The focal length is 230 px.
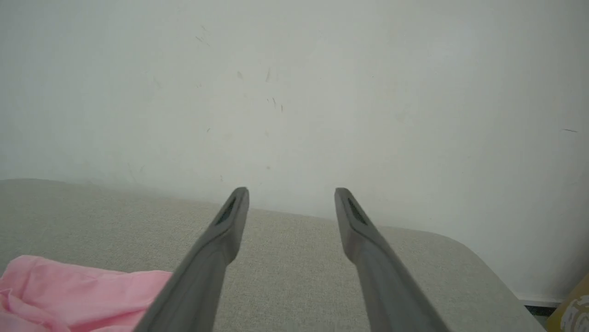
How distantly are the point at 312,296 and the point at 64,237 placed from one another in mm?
361

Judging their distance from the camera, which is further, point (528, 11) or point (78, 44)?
point (78, 44)

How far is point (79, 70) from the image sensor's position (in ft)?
1.754

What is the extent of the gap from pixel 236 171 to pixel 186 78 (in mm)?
246

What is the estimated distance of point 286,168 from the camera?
574mm

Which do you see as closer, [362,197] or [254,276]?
[254,276]

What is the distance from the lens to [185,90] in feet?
1.721

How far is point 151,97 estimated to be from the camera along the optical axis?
54.1 cm

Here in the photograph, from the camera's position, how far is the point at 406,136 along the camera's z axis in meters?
0.510

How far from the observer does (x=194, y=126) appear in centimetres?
55.7

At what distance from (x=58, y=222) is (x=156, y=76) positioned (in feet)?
1.145

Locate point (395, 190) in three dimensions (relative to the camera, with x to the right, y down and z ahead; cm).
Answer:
(25.3, 6.2, 56.4)

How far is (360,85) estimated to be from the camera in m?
0.480

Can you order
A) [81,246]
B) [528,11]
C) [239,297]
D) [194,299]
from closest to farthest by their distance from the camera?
[194,299] < [239,297] < [81,246] < [528,11]

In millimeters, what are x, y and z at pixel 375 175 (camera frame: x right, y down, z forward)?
(201, 24, 555)

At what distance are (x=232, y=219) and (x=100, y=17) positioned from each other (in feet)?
2.196

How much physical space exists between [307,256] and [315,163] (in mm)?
263

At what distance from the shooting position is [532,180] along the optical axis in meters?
0.517

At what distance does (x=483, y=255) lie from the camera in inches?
23.89

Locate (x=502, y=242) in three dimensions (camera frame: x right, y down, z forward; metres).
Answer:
(0.560, 0.206, 0.587)

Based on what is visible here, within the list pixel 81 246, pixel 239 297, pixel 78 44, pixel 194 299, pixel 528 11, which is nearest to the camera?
pixel 194 299

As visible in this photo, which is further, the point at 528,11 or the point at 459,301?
the point at 528,11

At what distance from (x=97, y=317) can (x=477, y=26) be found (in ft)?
2.269
